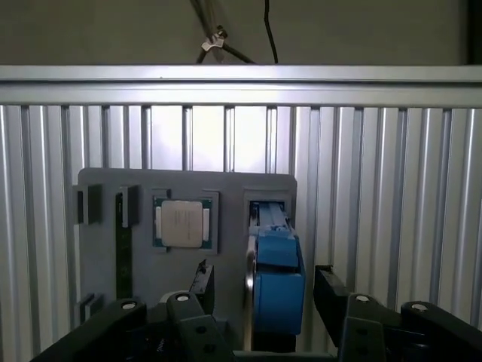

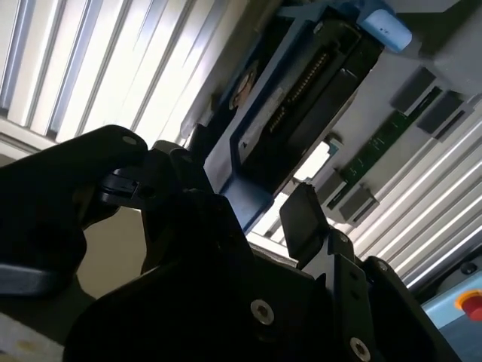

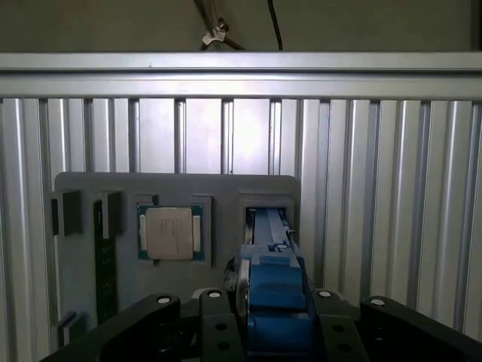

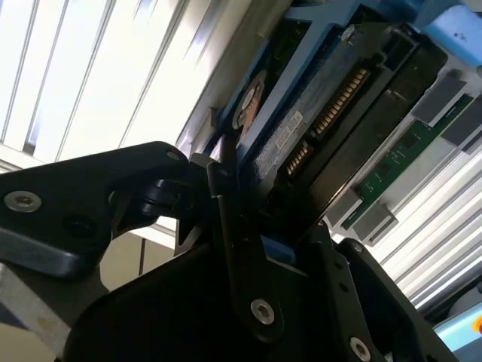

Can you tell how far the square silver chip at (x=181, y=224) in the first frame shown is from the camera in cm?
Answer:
26.7
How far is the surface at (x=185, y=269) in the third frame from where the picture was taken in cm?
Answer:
24.9
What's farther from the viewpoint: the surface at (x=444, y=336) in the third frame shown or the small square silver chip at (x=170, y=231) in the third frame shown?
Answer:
small square silver chip at (x=170, y=231) in the third frame shown
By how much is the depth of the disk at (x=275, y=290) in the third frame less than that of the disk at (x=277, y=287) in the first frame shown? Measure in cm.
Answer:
2.1
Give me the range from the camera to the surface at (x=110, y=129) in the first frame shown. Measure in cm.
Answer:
28.5
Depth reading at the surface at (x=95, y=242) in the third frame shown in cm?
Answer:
22.6
